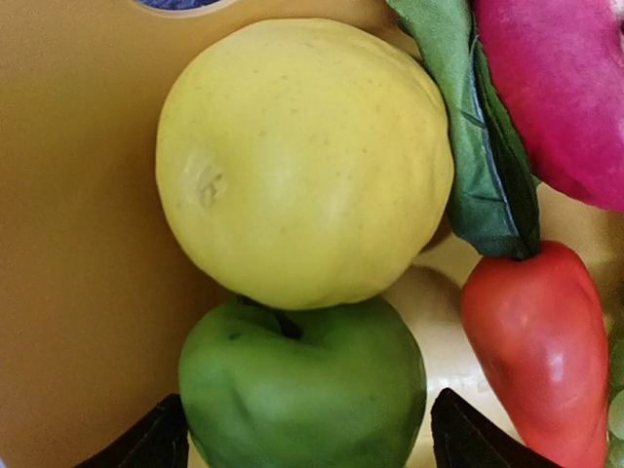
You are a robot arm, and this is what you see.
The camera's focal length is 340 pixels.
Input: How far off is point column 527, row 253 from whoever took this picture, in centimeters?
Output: 7.5cm
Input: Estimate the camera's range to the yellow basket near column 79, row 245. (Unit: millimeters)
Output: 75mm
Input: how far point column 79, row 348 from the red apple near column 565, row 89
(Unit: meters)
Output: 0.123m
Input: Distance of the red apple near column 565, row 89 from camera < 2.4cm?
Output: No
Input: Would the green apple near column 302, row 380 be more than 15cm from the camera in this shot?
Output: No
